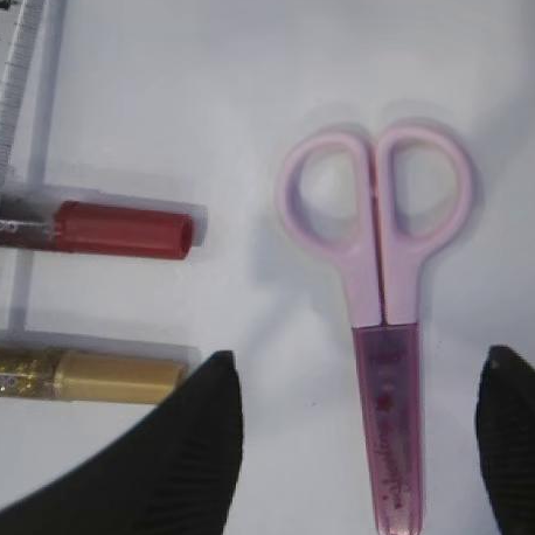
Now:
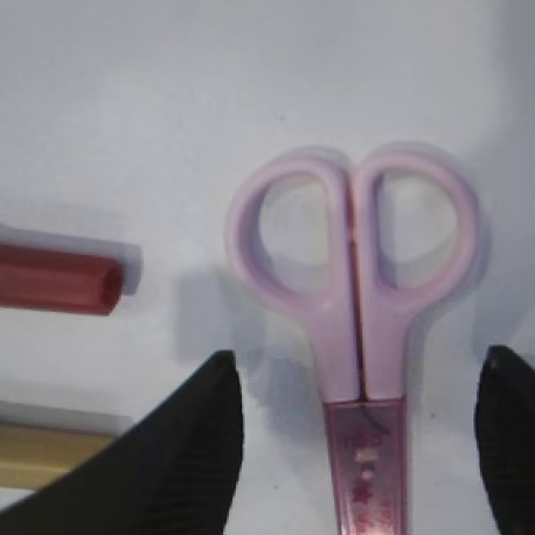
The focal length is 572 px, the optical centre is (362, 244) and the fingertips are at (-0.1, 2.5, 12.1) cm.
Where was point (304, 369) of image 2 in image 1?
[337, 302]
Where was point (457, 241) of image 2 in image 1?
[456, 197]
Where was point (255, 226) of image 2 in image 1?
[297, 187]
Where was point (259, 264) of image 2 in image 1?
[302, 218]
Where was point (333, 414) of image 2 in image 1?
[360, 337]
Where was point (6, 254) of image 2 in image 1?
[101, 212]
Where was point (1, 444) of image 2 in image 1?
[92, 367]
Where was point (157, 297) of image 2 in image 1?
[219, 245]
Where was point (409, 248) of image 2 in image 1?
[420, 203]
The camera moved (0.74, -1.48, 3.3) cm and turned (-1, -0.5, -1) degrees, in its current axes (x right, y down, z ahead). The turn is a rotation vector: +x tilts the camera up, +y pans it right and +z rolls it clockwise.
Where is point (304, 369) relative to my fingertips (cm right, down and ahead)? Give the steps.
In image 1: (337, 302)
Lens distortion: small
Without the rotation = (337, 302) rotated by (1, 0.5, 1) degrees = (341, 292)
Disparity in y = 292 − 369 = -77 px
Pixels from centre = 292 − 244 = 48 px
Depth = (focal length × move down − pixels from centre × move ahead) ÷ disparity = (572 × (-1.48) − 48 × 3.3) ÷ (-77) = (-846.56 − 158.4) ÷ (-77) = -1004.96 ÷ (-77) = 13.1 cm
Right of the camera = (x − centre x) × depth ÷ focal length = (304 − 362) × 13.1 ÷ 572 = -1.3 cm
Down from the camera = (y − centre y) × depth ÷ focal length = (369 − 244) × 13.1 ÷ 572 = 2.9 cm
From the fingertips = (right, down, depth) − fingertips = (-1.3, 2.9, 13.1) − (-0.1, 2.5, 12.1) = (-1.2, 0.4, 1.0) cm
Would the fingertips close on that exact spot? maybe
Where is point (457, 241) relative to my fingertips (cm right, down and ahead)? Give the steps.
In image 1: (456, 197)
Lens distortion: small
Without the rotation = (456, 197) rotated by (1, 0.5, 1) degrees = (462, 189)
Disparity in y = 189 − 241 = -52 px
Pixels from centre = 189 − 244 = -55 px
Depth = (focal length × move down − pixels from centre × move ahead) ÷ disparity = (572 × (-1.48) − (-55) × 3.3) ÷ (-52) = (-846.56 − (-181.5)) ÷ (-52) = -665.06 ÷ (-52) = 12.8 cm
Right of the camera = (x − centre x) × depth ÷ focal length = (457 − 362) × 12.8 ÷ 572 = 2.1 cm
Down from the camera = (y − centre y) × depth ÷ focal length = (241 − 244) × 12.8 ÷ 572 = -0.1 cm
From the fingertips = (right, down, depth) − fingertips = (2.1, -0.1, 12.8) − (-0.1, 2.5, 12.1) = (2.2, -2.6, 0.7) cm
Would the fingertips close on that exact spot? no
